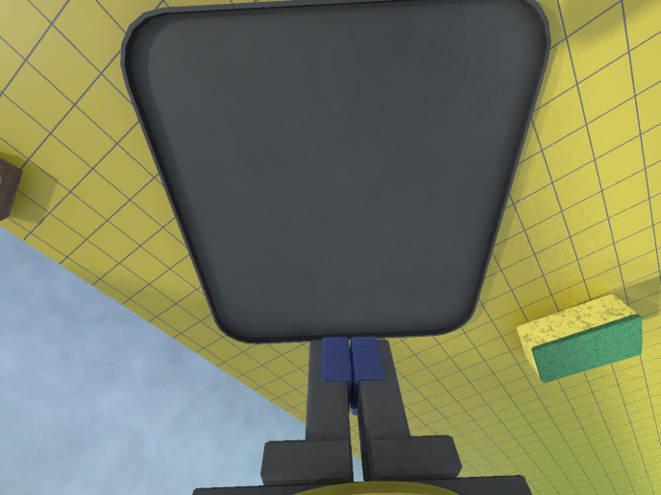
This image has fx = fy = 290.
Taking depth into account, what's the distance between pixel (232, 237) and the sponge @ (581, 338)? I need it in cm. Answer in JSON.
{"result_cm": 36.0}

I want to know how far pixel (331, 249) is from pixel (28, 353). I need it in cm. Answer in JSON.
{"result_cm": 49.6}

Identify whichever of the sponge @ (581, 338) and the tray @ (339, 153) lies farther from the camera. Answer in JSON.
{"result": "sponge"}

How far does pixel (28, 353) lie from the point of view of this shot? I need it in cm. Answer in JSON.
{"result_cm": 43.7}

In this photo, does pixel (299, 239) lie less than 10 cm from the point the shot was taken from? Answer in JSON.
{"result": false}

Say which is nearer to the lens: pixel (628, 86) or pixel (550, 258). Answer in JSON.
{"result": "pixel (628, 86)"}

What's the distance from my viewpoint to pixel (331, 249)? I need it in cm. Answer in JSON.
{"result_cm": 27.6}

